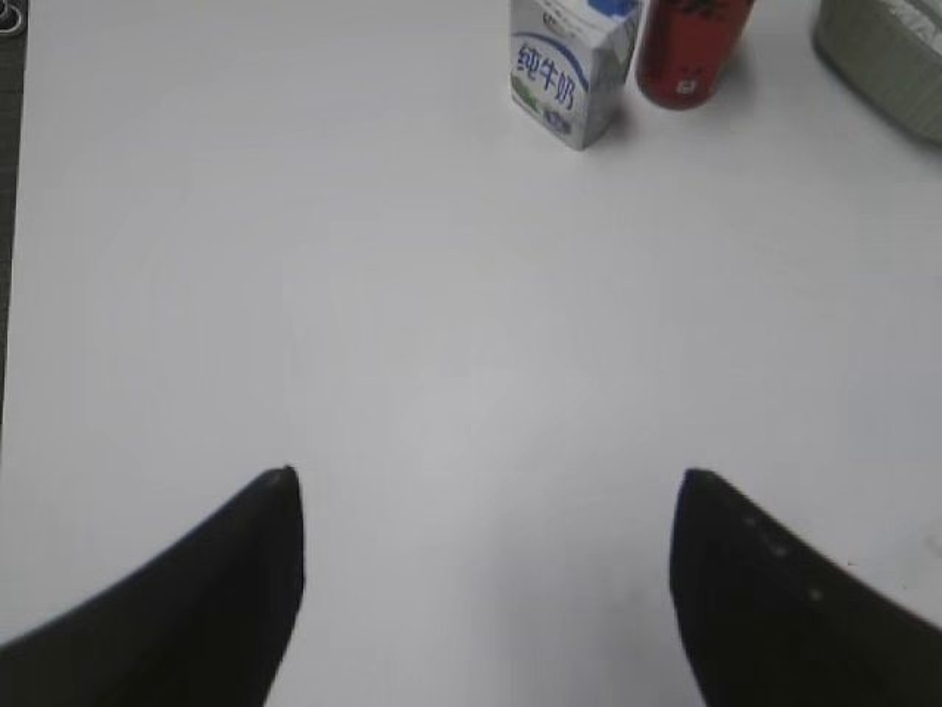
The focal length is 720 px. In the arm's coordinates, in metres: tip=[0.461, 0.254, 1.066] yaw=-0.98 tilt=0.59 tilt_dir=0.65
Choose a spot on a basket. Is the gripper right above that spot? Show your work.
Basket: at (869, 44)
Going straight down, the gripper lands at: (499, 512)
Offset right in the picture ≈ 0.212 m
Offset up in the picture ≈ 0.268 m
Picture right, in the arm's axes = (cos(yaw), sin(yaw)) = (cos(-0.98), sin(-0.98)) = (0.557, -0.830)
Picture up, in the arm's axes = (-sin(yaw), cos(yaw)) = (0.830, 0.557)
Move = offset right * picture right + offset up * picture up = 0.212 * (0.557, -0.830) + 0.268 * (0.830, 0.557) = (0.341, -0.027) m
New position = tip + move = (0.461, 0.254) + (0.341, -0.027) = (0.802, 0.227) m
Distance to move = sqrt(0.341^2 + (-0.027)^2) = 0.342 m
Lined up (within 0.02 m)? 0.342 >= 0.02, so no
